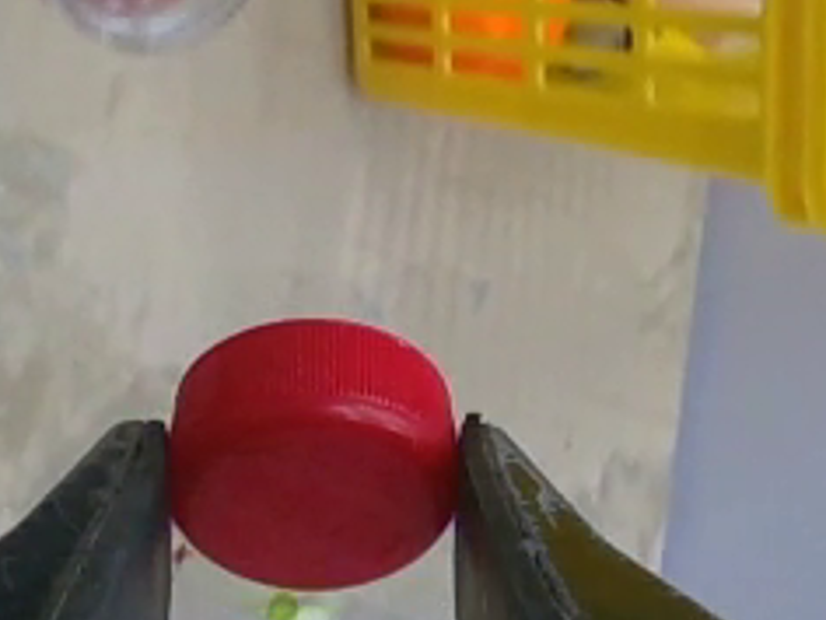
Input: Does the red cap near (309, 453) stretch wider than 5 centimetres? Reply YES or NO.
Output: NO
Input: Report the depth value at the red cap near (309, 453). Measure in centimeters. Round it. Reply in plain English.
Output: Roughly 14 centimetres from the viewpoint.
